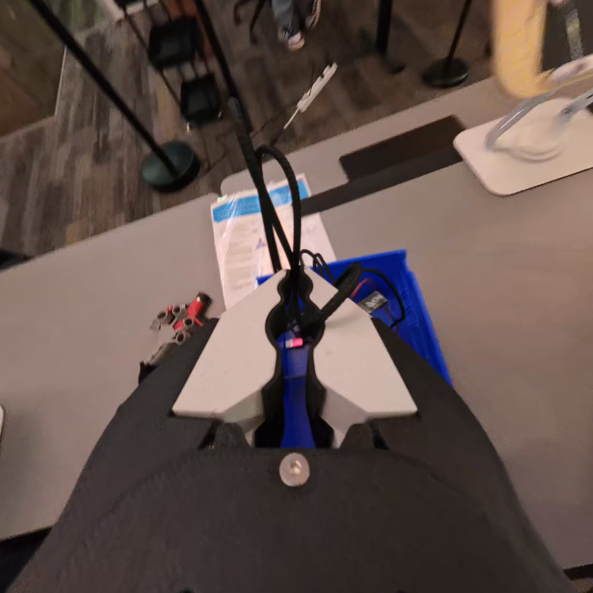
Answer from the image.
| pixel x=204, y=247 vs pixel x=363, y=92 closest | Pixel x=204, y=247 |
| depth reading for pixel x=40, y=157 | 201.0cm |
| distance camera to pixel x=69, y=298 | 56.2cm |
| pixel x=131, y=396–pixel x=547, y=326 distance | 50.4cm |
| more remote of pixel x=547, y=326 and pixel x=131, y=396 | Pixel x=547, y=326 |
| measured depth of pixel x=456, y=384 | 35.8cm |
